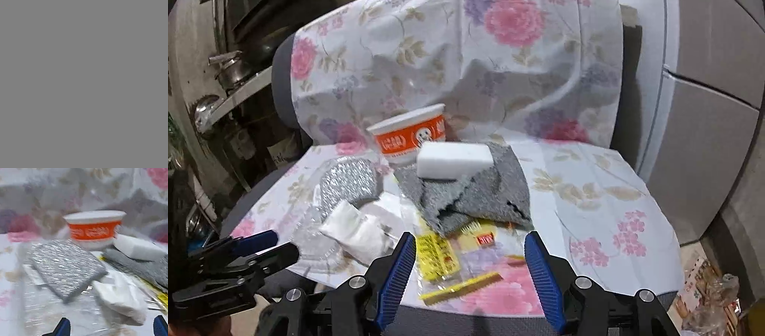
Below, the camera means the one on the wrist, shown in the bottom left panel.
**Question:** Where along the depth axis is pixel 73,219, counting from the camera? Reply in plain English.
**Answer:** 30.4 cm from the camera.

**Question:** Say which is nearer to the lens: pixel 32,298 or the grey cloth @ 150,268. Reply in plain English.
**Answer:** It's pixel 32,298.

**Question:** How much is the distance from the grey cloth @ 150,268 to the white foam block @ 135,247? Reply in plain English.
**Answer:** I'd say 4.8 cm.

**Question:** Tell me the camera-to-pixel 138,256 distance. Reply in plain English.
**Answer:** About 27.2 cm.

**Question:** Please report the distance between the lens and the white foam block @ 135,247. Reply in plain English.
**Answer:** The camera is 27.1 cm from the white foam block @ 135,247.

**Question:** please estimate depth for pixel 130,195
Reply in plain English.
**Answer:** About 38.4 cm from the camera.

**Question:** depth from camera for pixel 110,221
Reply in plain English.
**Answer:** 29.8 cm, roughly.

